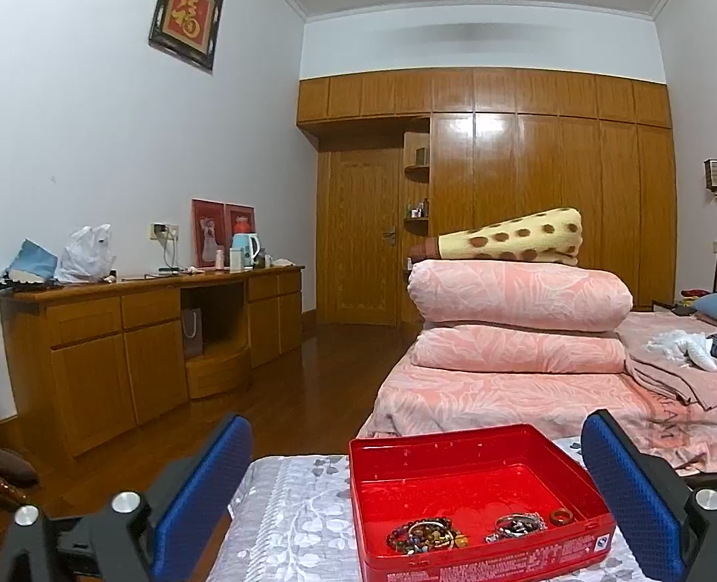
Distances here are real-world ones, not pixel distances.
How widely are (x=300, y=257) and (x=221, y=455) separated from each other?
4.030 m

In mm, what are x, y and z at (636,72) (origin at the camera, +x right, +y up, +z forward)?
(2535, 2120, 2827)

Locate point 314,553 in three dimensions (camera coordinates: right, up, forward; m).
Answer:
(-0.053, -0.265, 0.357)

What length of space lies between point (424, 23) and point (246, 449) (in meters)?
4.254

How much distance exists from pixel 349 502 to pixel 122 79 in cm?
234.1

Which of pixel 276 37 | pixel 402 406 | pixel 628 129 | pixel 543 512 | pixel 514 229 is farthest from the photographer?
pixel 276 37

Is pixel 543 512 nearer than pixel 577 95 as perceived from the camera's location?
Yes

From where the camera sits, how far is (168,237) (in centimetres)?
232.5

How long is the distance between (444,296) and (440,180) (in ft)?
8.438

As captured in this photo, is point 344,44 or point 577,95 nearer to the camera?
point 577,95

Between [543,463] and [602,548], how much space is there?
6.98 inches

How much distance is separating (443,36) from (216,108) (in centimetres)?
223.7

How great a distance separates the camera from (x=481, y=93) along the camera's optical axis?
3.274 metres

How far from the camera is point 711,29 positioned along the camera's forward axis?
69.00 inches

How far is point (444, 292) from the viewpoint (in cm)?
112.0

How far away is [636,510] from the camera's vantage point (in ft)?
0.222

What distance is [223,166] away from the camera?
283.1 cm

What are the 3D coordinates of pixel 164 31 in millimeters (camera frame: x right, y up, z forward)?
(-1262, 1580, 1966)

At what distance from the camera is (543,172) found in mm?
3183

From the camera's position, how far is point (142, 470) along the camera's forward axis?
1266mm

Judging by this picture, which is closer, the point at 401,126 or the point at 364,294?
the point at 401,126

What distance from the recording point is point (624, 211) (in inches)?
117.81

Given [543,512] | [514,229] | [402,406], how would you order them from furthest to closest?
[514,229]
[402,406]
[543,512]
